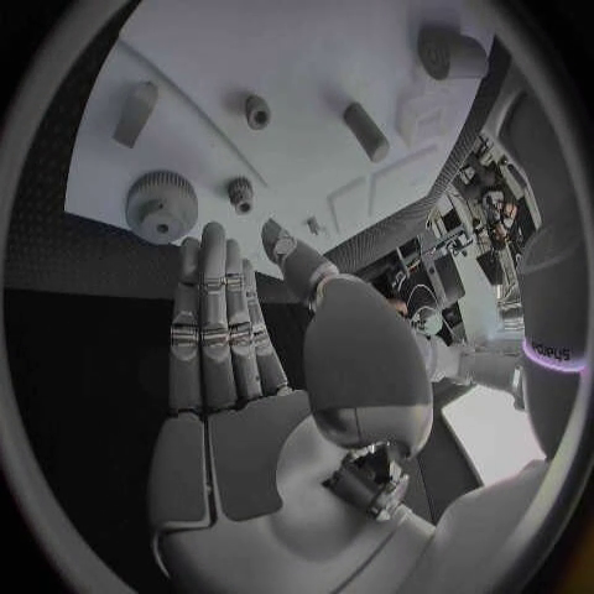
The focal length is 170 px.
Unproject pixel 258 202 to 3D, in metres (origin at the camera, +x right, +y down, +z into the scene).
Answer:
(-0.035, -0.077, 0.158)

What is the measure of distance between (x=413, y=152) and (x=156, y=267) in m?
0.35

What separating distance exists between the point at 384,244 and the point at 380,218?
238mm

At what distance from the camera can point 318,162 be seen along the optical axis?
0.13 metres

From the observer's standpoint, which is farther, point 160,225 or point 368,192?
point 368,192

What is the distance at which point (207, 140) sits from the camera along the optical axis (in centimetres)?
8.4

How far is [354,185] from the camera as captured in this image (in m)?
0.18

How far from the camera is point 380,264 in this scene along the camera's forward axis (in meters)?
1.28

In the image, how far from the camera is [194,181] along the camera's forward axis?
0.11 m

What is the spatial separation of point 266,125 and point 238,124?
0.02 m

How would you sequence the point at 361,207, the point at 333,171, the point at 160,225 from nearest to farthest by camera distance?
the point at 160,225, the point at 333,171, the point at 361,207

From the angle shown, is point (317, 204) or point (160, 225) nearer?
point (160, 225)

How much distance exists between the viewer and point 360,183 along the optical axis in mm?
181

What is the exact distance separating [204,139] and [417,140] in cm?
22.1

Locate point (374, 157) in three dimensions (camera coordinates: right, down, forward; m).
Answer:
(0.052, -0.071, 0.086)

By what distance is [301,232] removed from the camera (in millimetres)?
247

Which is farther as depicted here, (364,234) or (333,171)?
(364,234)

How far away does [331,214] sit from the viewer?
232 millimetres

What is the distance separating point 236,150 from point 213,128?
0.02 meters

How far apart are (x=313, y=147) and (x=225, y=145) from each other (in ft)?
0.22

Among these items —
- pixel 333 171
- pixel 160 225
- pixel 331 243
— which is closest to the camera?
pixel 160 225

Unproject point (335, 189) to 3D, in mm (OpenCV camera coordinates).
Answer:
(53, -104, 184)

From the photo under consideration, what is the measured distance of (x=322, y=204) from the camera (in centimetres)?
20.4
